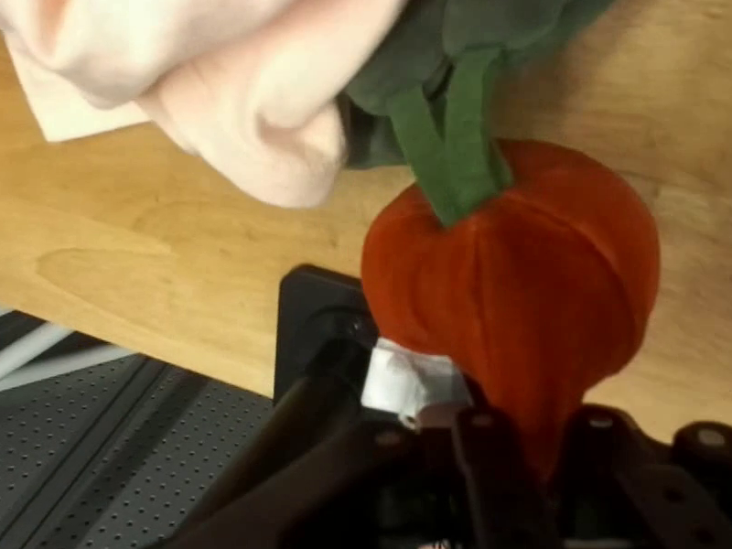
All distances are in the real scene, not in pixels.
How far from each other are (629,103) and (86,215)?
0.25m

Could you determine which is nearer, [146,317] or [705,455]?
[705,455]

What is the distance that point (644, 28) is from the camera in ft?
0.68

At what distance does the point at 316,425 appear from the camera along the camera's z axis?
0.25 m

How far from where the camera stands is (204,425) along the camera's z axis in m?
1.12

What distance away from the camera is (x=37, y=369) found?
109.9 centimetres

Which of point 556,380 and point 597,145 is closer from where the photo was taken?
point 556,380

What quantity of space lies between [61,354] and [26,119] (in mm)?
927

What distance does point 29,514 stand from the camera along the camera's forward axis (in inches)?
30.95

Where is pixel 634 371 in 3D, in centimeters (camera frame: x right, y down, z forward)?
(10.3, 3.7, 25.5)

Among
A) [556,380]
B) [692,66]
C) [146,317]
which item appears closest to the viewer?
[556,380]

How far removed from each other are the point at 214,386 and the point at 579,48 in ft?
3.53

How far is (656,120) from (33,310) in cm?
32.4

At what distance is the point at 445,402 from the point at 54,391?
1107 millimetres

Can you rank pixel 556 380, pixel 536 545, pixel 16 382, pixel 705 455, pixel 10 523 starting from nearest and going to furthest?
pixel 536 545 < pixel 705 455 < pixel 556 380 < pixel 10 523 < pixel 16 382

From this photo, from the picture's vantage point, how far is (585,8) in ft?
0.63

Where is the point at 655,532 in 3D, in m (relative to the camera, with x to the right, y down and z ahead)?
(0.039, 0.035, 0.088)

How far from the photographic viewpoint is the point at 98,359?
1.17m

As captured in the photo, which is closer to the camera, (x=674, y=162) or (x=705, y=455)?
(x=705, y=455)

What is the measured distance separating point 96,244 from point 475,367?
0.816 feet

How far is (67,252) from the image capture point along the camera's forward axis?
1.126ft

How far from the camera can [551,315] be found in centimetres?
14.1

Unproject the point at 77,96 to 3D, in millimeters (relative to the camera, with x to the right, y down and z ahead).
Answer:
(-124, -76, 294)
